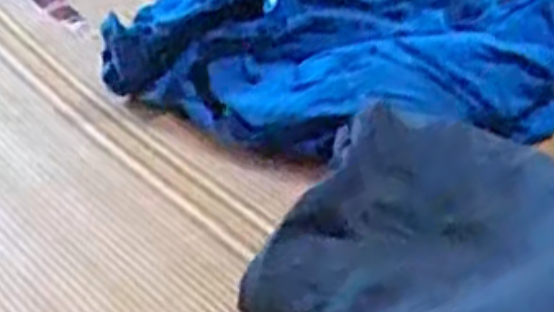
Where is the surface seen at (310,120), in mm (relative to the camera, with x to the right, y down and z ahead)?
(26, -27, 859)

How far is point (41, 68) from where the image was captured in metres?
1.05

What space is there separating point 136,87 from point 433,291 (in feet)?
1.31

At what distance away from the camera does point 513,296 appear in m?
0.65

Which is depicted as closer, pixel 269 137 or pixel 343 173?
pixel 343 173

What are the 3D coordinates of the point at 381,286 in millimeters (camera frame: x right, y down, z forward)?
(64, 79, 667)

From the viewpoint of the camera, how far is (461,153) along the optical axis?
764 mm

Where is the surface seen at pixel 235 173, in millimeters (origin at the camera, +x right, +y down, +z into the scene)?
(-34, 14, 898)

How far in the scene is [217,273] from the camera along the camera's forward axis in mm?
756

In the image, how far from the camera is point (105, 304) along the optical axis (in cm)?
72.9

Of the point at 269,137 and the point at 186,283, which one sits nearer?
the point at 186,283

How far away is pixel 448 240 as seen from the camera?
0.69 meters

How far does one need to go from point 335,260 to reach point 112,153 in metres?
0.30

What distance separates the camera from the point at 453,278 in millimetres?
670

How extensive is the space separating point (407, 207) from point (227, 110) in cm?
24.3

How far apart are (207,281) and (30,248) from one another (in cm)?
13.6

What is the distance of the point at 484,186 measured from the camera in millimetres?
733

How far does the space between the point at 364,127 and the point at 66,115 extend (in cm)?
32.1

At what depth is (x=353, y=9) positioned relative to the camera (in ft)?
3.24

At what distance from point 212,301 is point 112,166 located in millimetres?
218
